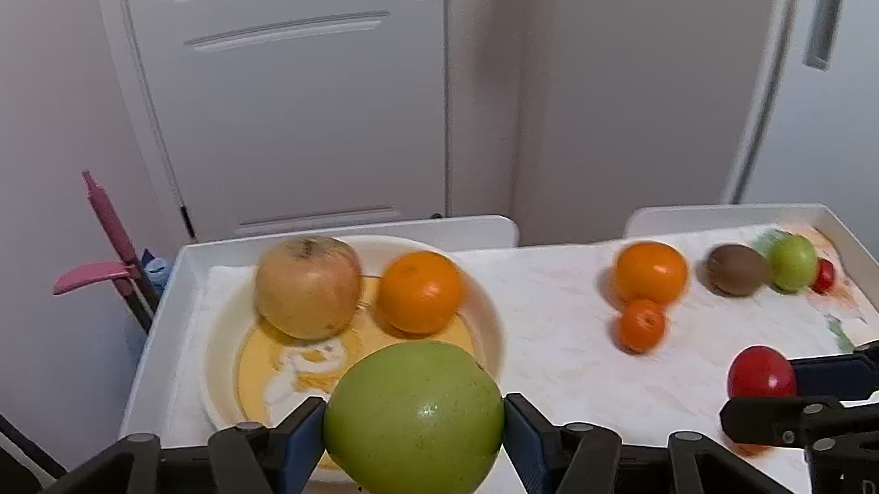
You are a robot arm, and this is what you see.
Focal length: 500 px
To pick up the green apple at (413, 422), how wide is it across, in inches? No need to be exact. 2 in
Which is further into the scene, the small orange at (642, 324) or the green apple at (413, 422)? The small orange
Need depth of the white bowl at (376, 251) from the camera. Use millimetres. 374 mm
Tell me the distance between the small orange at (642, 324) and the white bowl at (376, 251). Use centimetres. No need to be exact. 20 cm
